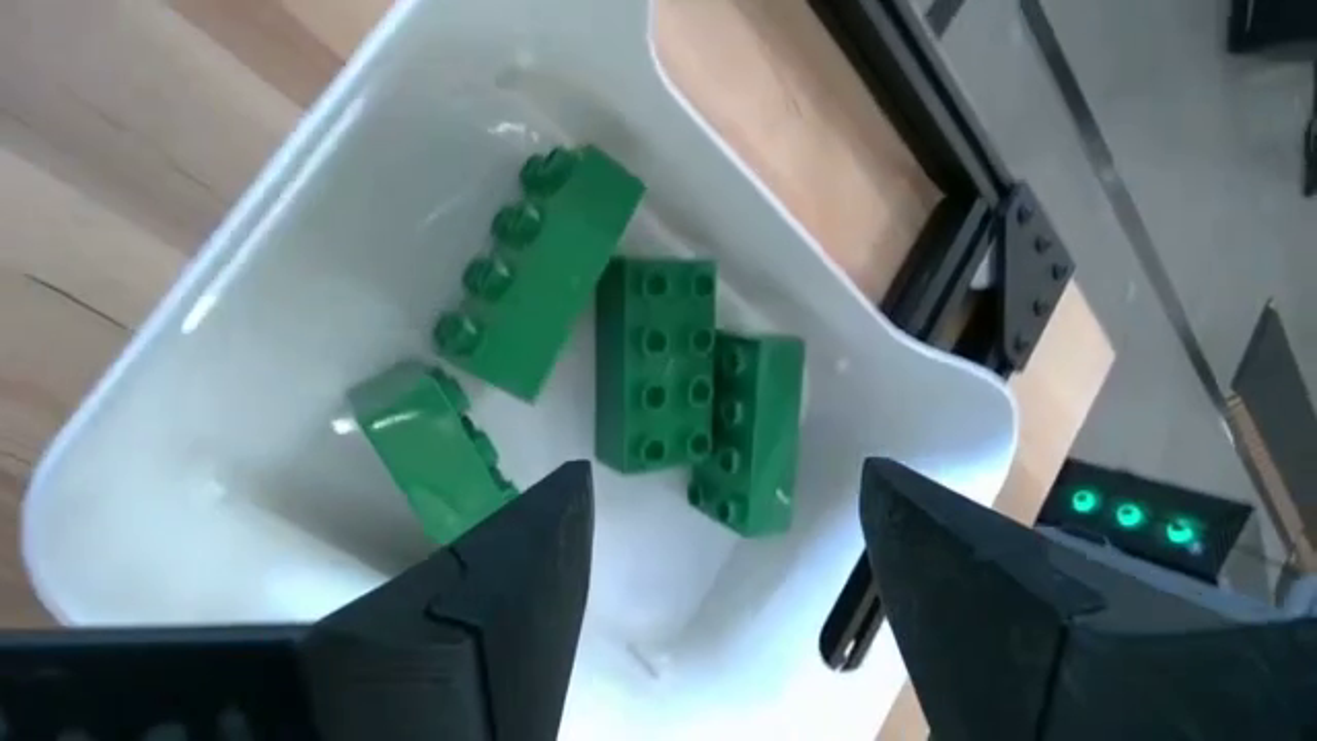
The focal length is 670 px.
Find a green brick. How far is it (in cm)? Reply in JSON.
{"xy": [437, 453], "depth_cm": 16.2}
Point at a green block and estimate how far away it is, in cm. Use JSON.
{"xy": [501, 336], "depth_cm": 16.3}
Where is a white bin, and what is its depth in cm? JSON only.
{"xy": [217, 511], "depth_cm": 17.1}
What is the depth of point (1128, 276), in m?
2.16
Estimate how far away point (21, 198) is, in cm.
14.3
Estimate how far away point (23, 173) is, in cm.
14.2
